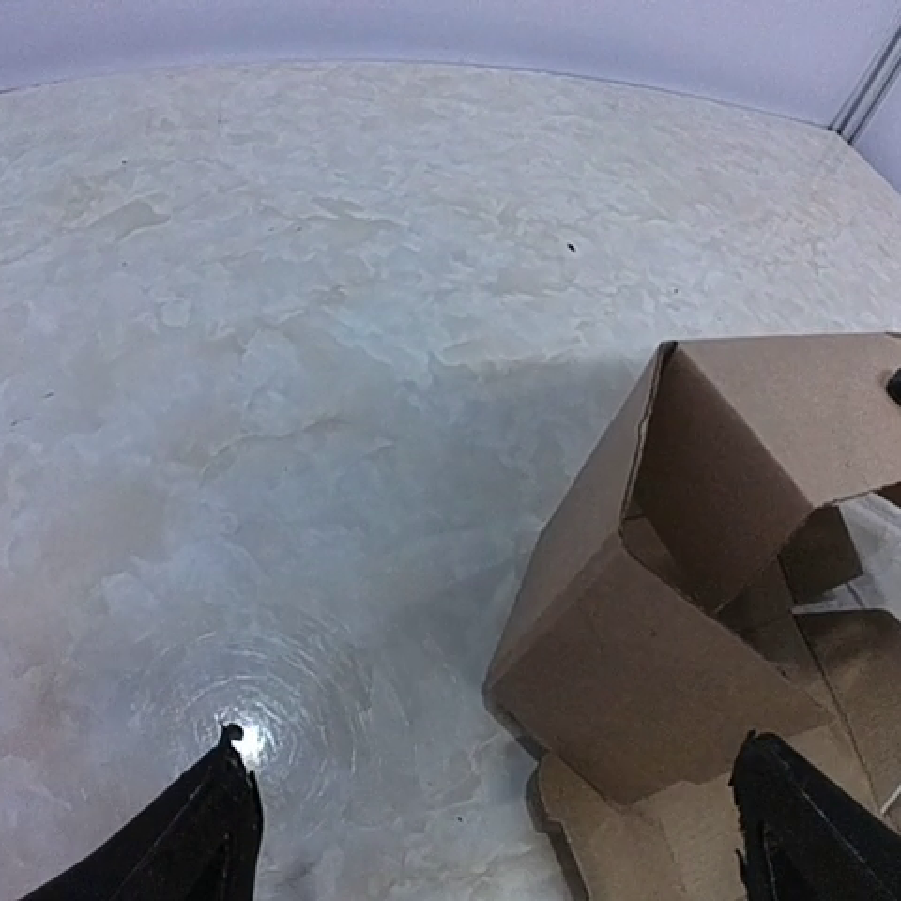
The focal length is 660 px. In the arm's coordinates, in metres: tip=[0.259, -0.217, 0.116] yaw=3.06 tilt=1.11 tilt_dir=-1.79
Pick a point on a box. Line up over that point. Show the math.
Box: pixel (654, 646)
Spot straight below the gripper: (397, 824)
Error right in the image ≈ 0.049 m
Error up in the image ≈ 0.036 m
Image right, in the arm's axes = (cos(yaw), sin(yaw)) = (cos(3.06), sin(3.06)) = (-0.997, 0.082)
Image up, in the arm's axes = (-sin(yaw), cos(yaw)) = (-0.082, -0.997)
Move = error right × image right + error up × image up = 0.049 × (-0.997, 0.082) + 0.036 × (-0.082, -0.997) = (-0.052, -0.032) m
Target = tip + move = (0.259, -0.217) + (-0.052, -0.032) = (0.207, -0.249) m
Distance to move = √((-0.052)² + (-0.032)²) = 0.061 m
Lined up to begin with (within 0.02 m)? 0.061 ≥ 0.02, so no
